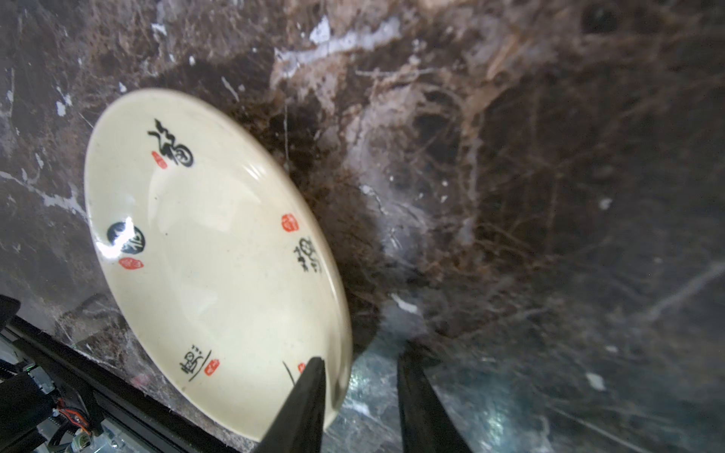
| pixel (73, 310) depth from viewpoint (m) | 0.240 |
| spatial distance pixel (202, 60) to pixel (215, 383) (m) | 0.149 |
| depth at pixel (464, 285) (m) | 0.081 |
| depth to pixel (507, 297) (m) | 0.076 |
| camera range to pixel (202, 60) (m) | 0.097 |
